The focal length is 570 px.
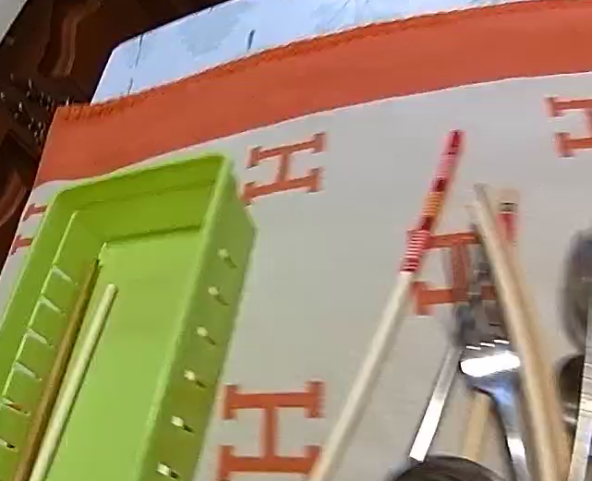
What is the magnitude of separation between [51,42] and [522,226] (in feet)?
2.031

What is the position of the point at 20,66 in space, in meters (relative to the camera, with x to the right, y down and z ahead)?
(-0.295, -0.218, 0.578)

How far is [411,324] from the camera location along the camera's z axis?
0.235 meters

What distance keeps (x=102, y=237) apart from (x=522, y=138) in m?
0.249

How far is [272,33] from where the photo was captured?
426 millimetres

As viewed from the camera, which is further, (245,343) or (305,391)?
(245,343)

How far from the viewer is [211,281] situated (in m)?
0.242

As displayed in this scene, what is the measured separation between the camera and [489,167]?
0.271m

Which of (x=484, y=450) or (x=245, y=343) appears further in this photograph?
(x=245, y=343)

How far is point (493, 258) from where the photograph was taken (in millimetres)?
229

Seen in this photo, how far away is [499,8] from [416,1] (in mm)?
68

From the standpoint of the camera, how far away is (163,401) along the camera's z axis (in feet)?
0.659

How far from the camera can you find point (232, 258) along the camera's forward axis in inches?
10.49

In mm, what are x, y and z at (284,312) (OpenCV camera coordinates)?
(-5, 33, 260)

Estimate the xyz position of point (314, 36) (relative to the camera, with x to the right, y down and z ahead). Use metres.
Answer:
(0.021, -0.151, 0.402)

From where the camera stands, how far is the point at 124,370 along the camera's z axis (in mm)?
270

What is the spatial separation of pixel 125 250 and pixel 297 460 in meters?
0.172

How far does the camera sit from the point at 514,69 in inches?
12.01

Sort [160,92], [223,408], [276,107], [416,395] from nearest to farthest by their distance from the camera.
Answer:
[416,395]
[223,408]
[276,107]
[160,92]

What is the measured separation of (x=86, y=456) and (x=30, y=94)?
1.559 feet

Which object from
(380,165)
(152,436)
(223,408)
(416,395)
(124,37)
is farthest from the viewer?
(124,37)

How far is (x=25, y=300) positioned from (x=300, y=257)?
147 mm

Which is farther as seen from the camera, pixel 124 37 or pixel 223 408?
pixel 124 37
